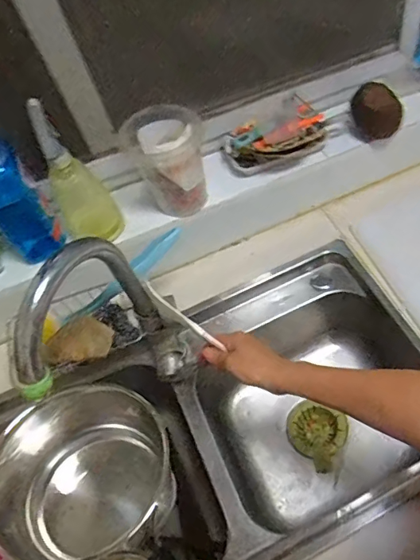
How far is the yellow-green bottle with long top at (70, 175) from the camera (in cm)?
68.3
